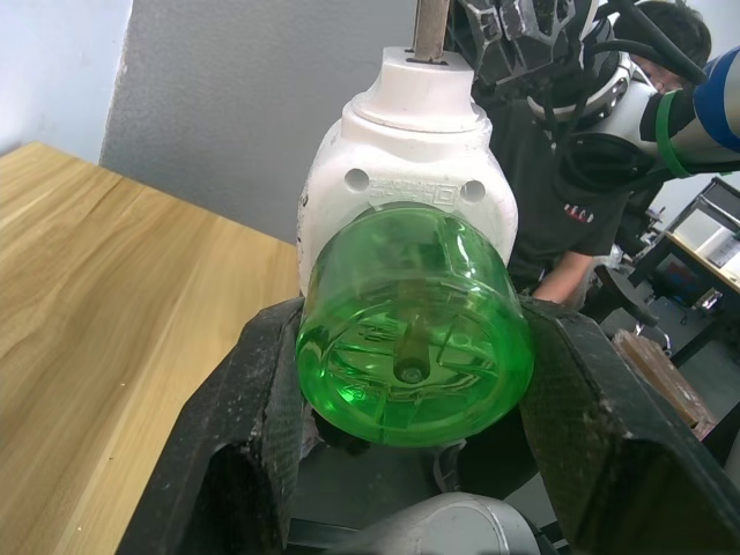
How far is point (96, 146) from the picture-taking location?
2.116 ft

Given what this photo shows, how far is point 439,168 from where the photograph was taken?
9.7 centimetres

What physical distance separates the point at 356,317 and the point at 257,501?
0.031 meters

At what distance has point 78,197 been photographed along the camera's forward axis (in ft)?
1.369

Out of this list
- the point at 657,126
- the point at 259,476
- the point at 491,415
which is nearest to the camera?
the point at 259,476

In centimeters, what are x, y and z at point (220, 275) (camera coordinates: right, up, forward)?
(-13.2, -0.4, 41.8)

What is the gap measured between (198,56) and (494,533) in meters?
0.657

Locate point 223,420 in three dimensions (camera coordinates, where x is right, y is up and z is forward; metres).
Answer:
(-0.019, -0.020, 0.062)

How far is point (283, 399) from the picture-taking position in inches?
2.81

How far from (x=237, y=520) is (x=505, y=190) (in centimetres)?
8.1

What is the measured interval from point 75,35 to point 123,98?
0.549 ft

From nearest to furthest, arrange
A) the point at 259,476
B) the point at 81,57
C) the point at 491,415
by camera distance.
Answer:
the point at 259,476
the point at 491,415
the point at 81,57

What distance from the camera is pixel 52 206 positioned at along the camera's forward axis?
0.389 metres

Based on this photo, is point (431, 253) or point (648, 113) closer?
point (431, 253)

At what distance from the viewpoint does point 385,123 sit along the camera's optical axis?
0.316 feet

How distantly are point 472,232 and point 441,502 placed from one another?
0.308m

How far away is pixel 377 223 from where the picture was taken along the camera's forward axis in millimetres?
91

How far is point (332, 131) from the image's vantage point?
0.113 m

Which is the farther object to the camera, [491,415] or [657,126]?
[657,126]

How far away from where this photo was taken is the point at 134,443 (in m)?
0.255

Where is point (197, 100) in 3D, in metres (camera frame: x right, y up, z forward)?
(-0.243, 0.246, 0.661)

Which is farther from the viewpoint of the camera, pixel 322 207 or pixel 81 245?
pixel 81 245

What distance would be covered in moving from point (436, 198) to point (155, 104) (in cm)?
68.7
